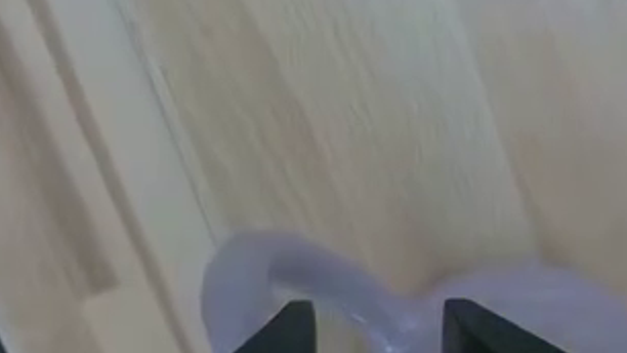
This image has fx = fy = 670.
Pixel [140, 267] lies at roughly 36.0 cm from the camera.
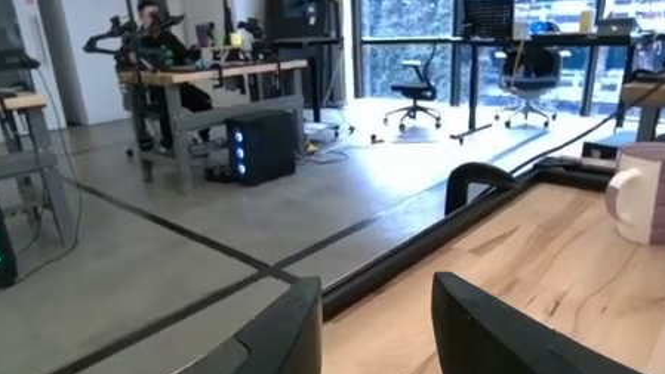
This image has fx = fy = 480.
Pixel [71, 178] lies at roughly 379.5 cm from the camera.
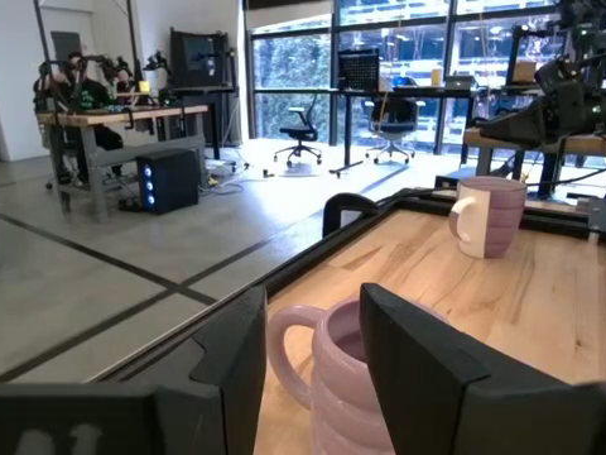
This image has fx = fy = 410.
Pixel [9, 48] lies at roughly 441.3 cm from the camera.
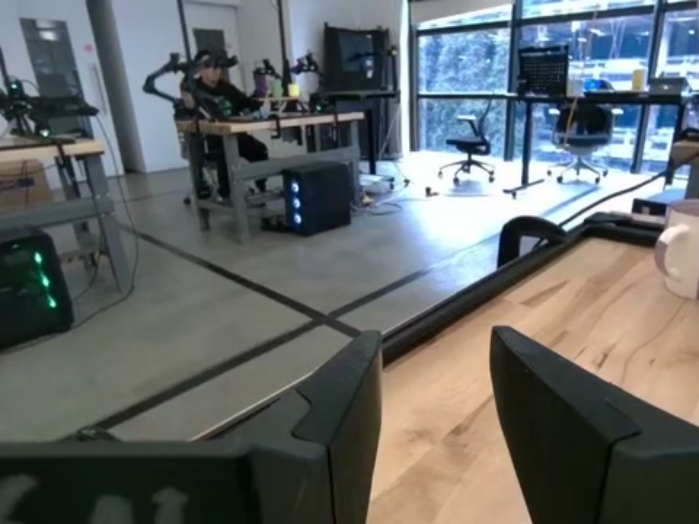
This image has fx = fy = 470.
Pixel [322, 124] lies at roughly 352.2 cm from the camera.
